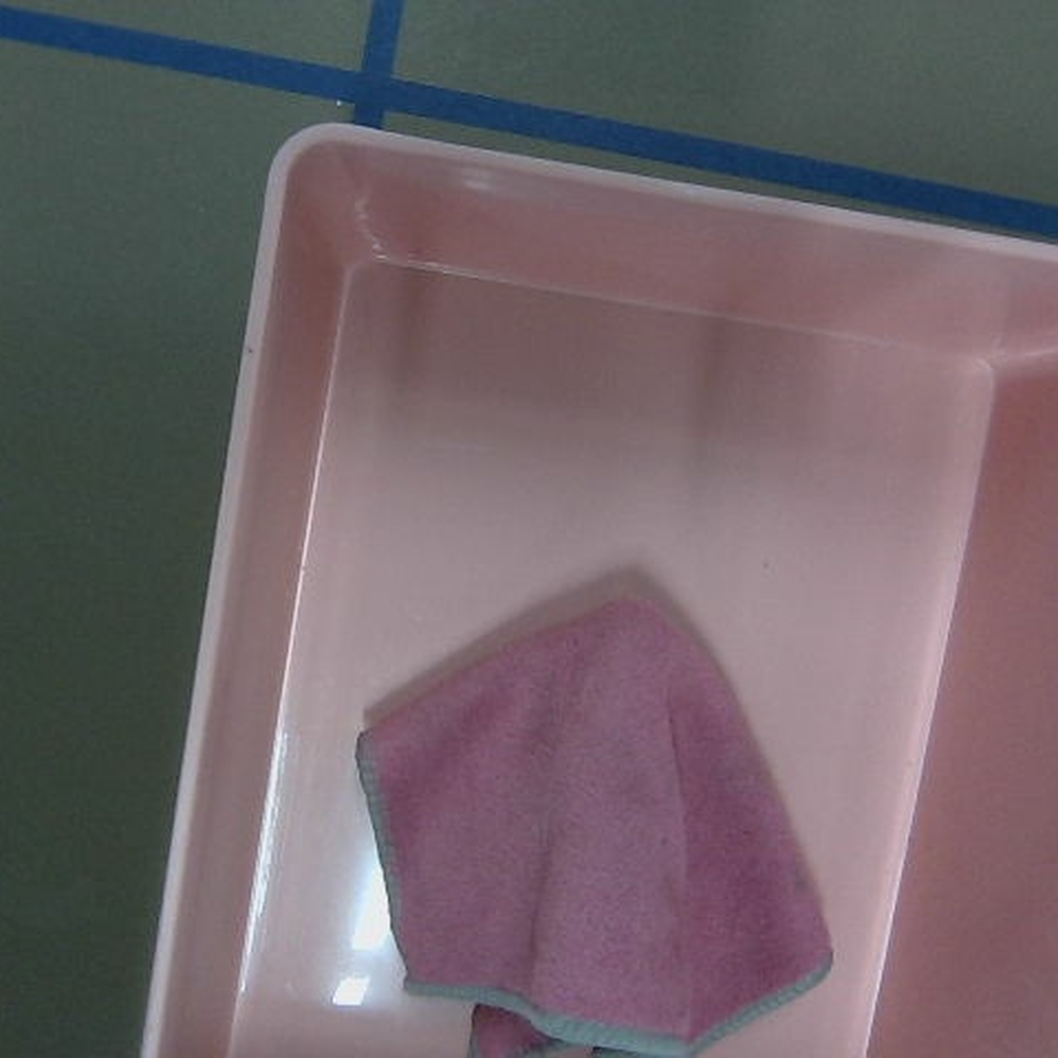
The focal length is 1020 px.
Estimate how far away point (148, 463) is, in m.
0.341
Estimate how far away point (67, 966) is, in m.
0.352
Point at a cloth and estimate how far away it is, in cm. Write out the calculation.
Pixel: (598, 838)
Edges: (396, 934), (765, 765)
Apparent size = √((765 - 396)² + (934 - 765)²) = 406 px
Physical size ≈ 13.6 cm
Distance = focal length · physical size / apparent size = 1020 · 13.6 / 406 = 34.2 cm
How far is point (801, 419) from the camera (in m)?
0.342
